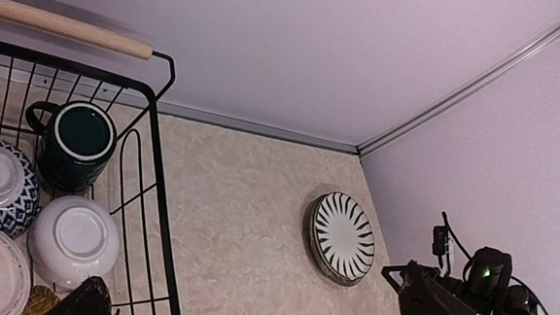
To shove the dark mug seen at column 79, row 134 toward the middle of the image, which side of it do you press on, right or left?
left
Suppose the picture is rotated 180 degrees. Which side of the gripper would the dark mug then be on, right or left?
right
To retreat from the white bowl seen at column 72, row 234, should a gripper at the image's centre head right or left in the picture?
right
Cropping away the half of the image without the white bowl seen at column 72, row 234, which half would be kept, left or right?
left
